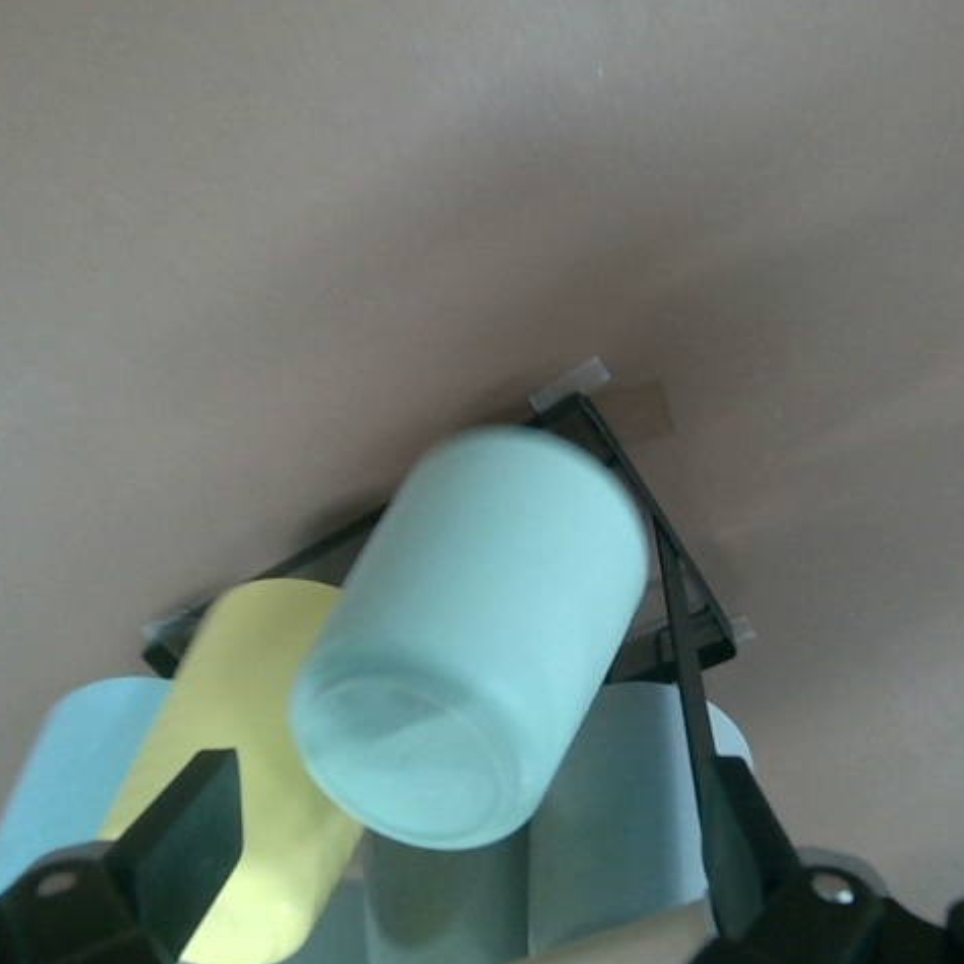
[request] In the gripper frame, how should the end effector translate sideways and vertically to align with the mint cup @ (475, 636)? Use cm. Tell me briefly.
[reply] Move 0.1 cm left and 2.7 cm up.
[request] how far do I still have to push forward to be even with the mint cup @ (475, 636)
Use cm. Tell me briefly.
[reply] 0.6 cm more.
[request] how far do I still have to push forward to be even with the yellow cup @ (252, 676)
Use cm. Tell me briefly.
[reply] 4.4 cm more.
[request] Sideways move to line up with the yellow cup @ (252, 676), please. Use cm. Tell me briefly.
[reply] Just about 6.2 cm left.
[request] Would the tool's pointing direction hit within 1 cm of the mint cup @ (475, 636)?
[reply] no
